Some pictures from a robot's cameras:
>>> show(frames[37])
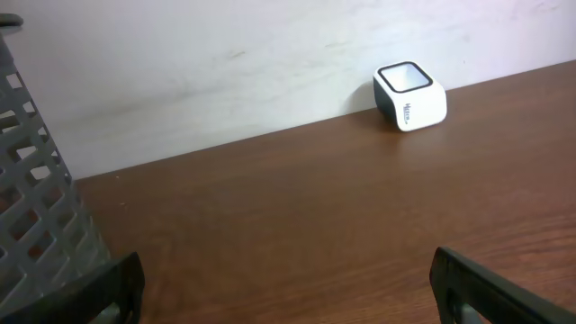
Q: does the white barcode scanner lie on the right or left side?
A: right
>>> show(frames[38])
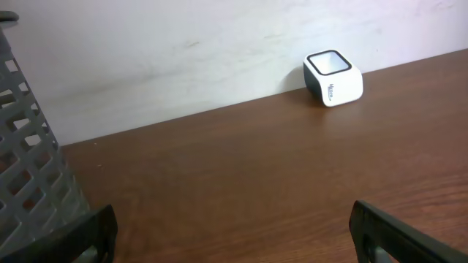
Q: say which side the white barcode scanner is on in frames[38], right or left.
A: right
